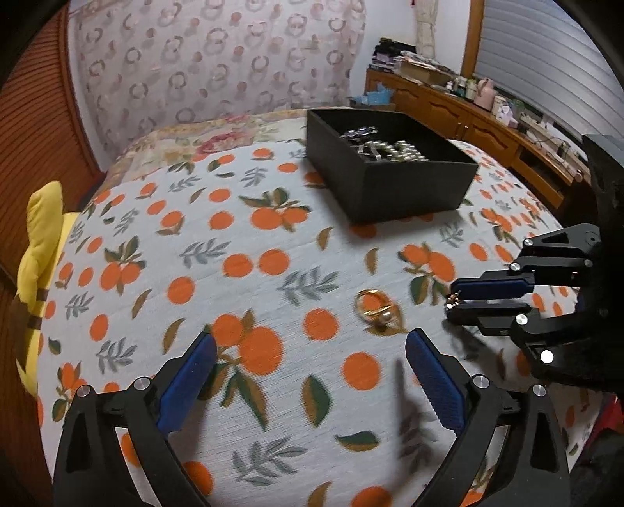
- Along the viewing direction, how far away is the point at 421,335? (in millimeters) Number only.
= 101
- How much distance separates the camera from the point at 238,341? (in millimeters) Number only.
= 123
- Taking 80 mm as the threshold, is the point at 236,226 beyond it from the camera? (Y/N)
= Y
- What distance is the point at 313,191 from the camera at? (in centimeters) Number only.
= 20.9
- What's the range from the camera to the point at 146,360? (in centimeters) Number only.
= 10.9
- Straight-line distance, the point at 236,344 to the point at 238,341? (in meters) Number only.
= 0.002
